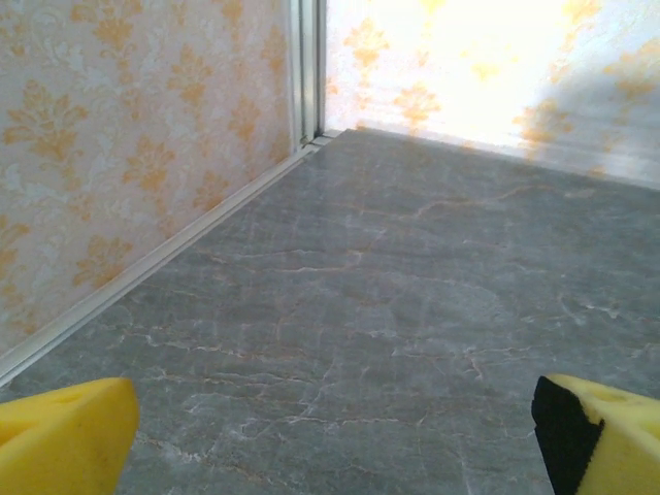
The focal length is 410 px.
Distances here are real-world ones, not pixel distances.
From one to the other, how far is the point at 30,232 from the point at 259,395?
21.1cm

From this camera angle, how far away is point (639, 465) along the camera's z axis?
62 mm

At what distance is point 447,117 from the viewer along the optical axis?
49.3 centimetres

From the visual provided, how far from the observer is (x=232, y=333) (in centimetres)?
25.2

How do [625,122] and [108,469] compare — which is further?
[625,122]

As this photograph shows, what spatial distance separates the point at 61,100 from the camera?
28.3 cm

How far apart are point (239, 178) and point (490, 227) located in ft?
0.96

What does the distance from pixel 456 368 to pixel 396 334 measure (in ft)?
0.13

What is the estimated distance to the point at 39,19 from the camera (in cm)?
25.8

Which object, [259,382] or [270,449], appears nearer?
[270,449]

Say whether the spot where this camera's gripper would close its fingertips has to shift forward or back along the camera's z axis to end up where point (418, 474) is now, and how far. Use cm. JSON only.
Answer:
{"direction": "forward", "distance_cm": 9.0}

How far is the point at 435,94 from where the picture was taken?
0.48 m

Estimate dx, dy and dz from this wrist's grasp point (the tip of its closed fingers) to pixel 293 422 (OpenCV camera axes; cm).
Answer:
(-1.7, 5.3, 11.1)

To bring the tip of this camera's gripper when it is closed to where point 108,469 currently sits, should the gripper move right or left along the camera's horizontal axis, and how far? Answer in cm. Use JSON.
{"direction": "left", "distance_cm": 4.7}

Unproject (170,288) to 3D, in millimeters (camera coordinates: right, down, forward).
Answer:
(-108, 28, 285)

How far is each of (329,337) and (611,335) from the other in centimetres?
17.5

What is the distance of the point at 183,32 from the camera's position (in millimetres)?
358

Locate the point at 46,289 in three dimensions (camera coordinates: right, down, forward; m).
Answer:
(-0.216, 0.032, 0.312)

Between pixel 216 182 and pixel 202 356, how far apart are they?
10.29 inches

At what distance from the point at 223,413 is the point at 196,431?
15mm

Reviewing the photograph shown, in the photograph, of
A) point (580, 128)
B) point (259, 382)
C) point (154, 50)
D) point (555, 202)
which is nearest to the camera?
point (259, 382)

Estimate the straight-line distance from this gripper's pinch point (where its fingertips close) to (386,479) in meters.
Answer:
0.12

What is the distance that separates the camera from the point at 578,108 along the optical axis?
42.6 cm

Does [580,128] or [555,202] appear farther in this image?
[580,128]

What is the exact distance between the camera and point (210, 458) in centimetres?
19.0

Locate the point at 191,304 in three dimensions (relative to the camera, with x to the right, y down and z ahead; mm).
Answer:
(-90, 38, 272)

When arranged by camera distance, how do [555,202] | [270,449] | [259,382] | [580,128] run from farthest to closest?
[580,128] → [555,202] → [259,382] → [270,449]
